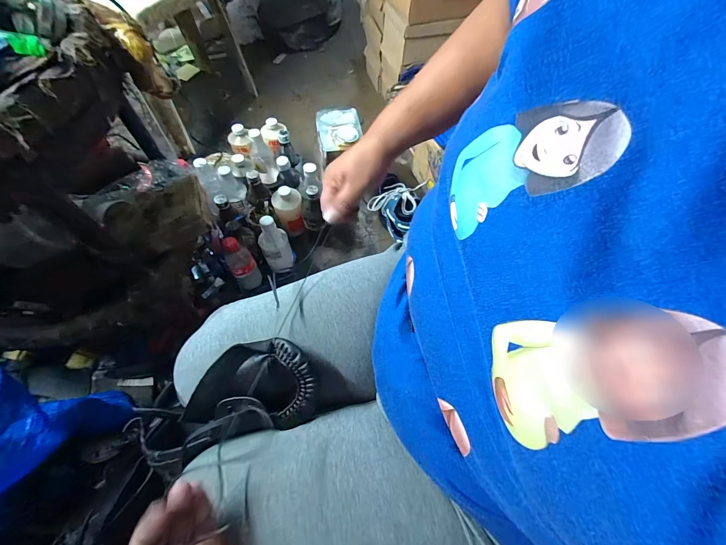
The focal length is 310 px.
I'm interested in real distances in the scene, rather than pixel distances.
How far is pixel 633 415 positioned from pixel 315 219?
746mm

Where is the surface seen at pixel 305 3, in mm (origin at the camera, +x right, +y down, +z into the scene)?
(-231, -1089, 1269)

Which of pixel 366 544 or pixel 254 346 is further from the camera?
pixel 254 346

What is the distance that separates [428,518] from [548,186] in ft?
0.819

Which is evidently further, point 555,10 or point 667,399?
point 555,10

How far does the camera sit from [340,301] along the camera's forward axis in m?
0.323

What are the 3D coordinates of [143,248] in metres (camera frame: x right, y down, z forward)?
(-0.346, -0.038, 0.494)

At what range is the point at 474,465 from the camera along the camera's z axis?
7.88 inches

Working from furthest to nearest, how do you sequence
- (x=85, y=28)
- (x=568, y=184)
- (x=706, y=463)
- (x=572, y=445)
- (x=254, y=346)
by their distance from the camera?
1. (x=85, y=28)
2. (x=254, y=346)
3. (x=568, y=184)
4. (x=572, y=445)
5. (x=706, y=463)

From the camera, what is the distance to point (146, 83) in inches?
16.72

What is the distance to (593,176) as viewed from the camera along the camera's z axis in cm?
13.1

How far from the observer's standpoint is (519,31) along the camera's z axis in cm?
15.8

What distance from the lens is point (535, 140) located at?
143 mm

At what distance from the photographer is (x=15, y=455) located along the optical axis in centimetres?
38.6

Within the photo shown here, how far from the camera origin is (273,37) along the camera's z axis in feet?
4.258

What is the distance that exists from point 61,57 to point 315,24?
4.334 feet

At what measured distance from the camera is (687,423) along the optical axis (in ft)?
0.306

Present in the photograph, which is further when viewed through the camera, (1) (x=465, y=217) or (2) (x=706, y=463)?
(1) (x=465, y=217)

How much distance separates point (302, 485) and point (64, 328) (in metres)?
0.440

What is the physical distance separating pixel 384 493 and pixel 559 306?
0.211m

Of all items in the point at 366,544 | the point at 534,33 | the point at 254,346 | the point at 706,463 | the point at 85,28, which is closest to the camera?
the point at 706,463

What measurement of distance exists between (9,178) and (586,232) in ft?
1.504

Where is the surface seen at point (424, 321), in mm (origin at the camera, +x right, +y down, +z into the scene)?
(42, 33, 212)
